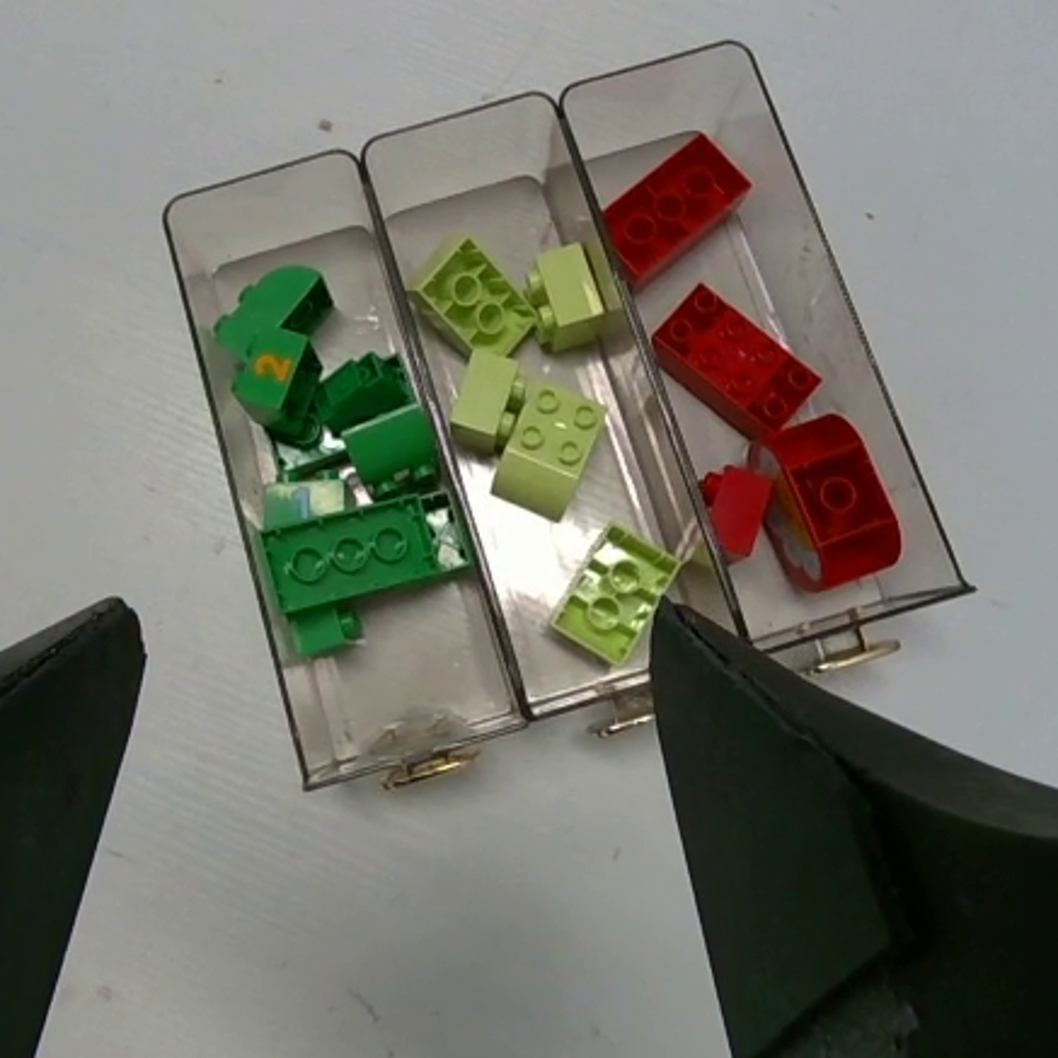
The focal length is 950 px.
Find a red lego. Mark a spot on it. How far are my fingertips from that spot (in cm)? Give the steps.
Where the fingertips would meet: at (393, 623), depth ≈ 14.9 cm
Red lego: at (693, 190), depth ≈ 40.0 cm
Ahead = object depth − fingertip depth = 40.0 − 14.9 = 25.1 cm
Right of the fingertips ≈ 11.6 cm
Down from the fingertips ≈ -15.5 cm
Distance = √(ahead² + right² + down²) = √(25.1² + 11.6² + (-15.5)²) = 31.7 cm
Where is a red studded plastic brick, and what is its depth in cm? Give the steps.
Position in the image: (834, 526)
Edges: (793, 426), (854, 579)
Size in the image = √((854 − 793)² + (579 − 426)²) = 165 px
Real size ≈ 6.2 cm
Distance = focal length × real size ÷ size in the image = 950 × 6.2 ÷ 165 = 35.7 cm
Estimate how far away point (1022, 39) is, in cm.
42.2
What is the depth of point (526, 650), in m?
0.384
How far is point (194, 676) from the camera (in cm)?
39.0
